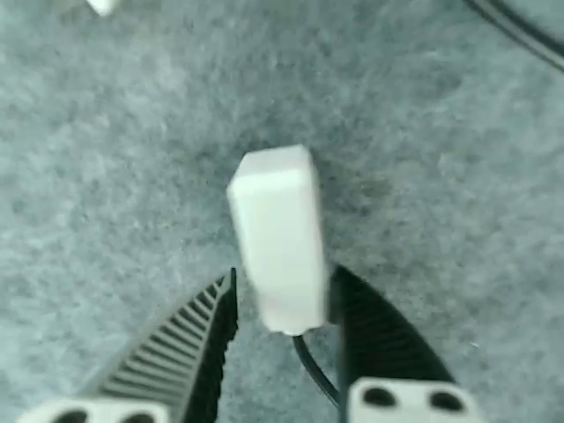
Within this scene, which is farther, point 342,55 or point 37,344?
point 37,344

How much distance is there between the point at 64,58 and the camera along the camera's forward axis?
11.4cm

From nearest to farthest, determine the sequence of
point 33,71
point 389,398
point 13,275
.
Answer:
point 389,398 < point 33,71 < point 13,275

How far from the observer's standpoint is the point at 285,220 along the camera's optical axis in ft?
0.340

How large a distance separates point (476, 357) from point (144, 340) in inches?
5.07

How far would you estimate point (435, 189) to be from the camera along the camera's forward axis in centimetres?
13.3

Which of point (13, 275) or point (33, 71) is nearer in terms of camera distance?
point (33, 71)

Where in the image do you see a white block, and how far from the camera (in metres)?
[277,230], 0.105 metres

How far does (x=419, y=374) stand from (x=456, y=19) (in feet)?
0.320

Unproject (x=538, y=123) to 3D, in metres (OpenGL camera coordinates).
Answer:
(0.082, 0.028, -0.127)

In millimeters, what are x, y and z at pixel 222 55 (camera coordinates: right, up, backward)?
(-17, 45, -116)

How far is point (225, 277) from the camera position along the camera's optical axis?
4.58 inches

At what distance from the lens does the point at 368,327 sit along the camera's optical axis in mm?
96

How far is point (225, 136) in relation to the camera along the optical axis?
0.123m

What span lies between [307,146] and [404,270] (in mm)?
57

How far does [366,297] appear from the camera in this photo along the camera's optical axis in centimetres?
10.8

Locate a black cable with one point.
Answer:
(310, 366)

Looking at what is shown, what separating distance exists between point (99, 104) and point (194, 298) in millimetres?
64

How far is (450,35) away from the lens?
0.383 feet
